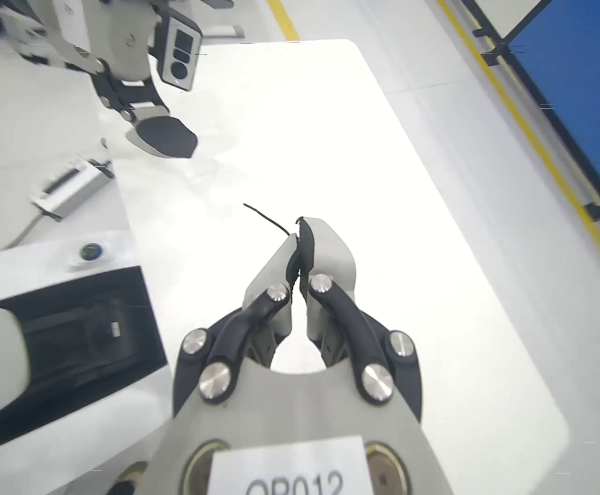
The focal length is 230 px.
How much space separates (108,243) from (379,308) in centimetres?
75.9

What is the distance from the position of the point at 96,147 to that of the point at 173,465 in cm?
150.4

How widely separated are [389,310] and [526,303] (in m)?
1.450

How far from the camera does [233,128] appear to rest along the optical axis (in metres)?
0.400

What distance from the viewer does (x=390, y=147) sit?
0.472 m

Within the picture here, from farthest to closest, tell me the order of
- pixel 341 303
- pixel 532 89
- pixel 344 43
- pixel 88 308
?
1. pixel 532 89
2. pixel 88 308
3. pixel 344 43
4. pixel 341 303

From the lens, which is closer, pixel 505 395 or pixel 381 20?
pixel 505 395

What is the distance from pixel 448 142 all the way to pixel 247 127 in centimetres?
151.2

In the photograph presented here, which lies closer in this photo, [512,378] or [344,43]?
[512,378]

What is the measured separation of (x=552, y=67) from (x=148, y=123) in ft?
7.997

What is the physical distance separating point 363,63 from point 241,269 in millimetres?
574

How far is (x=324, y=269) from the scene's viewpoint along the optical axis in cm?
9.9

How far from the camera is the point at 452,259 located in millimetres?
430

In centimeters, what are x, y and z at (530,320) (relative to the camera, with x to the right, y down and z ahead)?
(129.8, 48.5, 121.4)

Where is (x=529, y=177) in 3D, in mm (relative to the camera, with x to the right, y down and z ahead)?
(1523, -395, 1435)

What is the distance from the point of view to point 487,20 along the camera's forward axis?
1639 mm

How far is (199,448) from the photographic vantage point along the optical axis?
0.151 ft

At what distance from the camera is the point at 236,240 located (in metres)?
0.350

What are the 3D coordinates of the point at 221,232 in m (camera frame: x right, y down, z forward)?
(-0.137, -0.006, 0.348)

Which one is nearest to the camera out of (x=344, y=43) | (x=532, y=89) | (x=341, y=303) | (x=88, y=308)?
(x=341, y=303)

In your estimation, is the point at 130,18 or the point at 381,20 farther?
the point at 381,20

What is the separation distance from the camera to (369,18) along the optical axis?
1.546 metres

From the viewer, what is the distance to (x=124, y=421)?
69.4 cm
